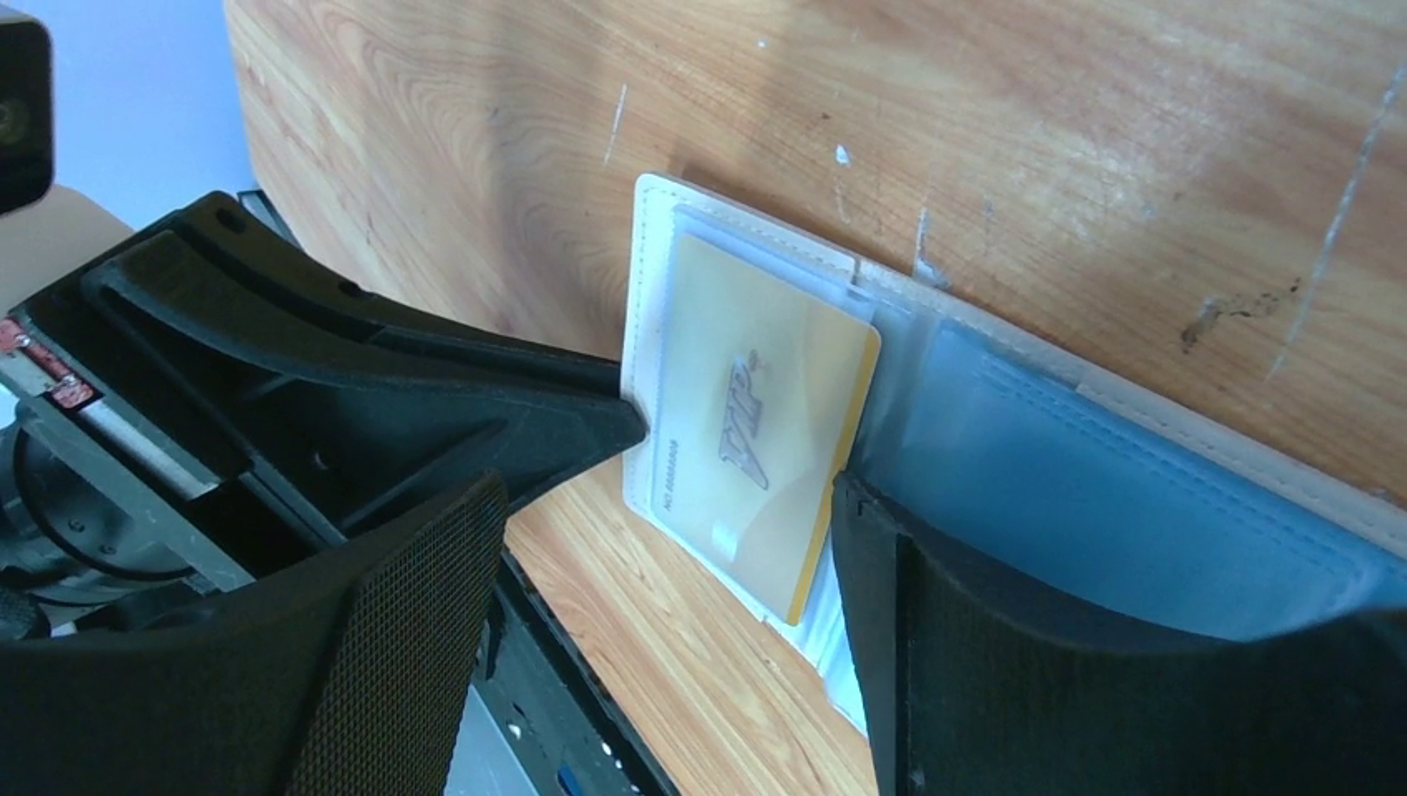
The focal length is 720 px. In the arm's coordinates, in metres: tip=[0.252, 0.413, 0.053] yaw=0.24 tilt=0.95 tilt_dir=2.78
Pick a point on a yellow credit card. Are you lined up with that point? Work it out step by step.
Yellow credit card: pixel (769, 355)
Where the gripper would land, going straight down: (746, 454)
Error right in the image ≈ 0.005 m
Error up in the image ≈ 0.025 m
Image right, in the arm's axes = (cos(yaw), sin(yaw)) = (cos(0.24), sin(0.24)) = (0.971, 0.238)
Image up, in the arm's axes = (-sin(yaw), cos(yaw)) = (-0.238, 0.971)
Move = error right × image right + error up × image up = 0.005 × (0.971, 0.238) + 0.025 × (-0.238, 0.971) = (-0.001, 0.025) m
New position = tip + move = (0.252, 0.413) + (-0.001, 0.025) = (0.251, 0.438) m
Distance to move = √((-0.001)² + 0.025²) = 0.025 m
Lined up (within 0.02 m)? 0.025 ≥ 0.02, so no
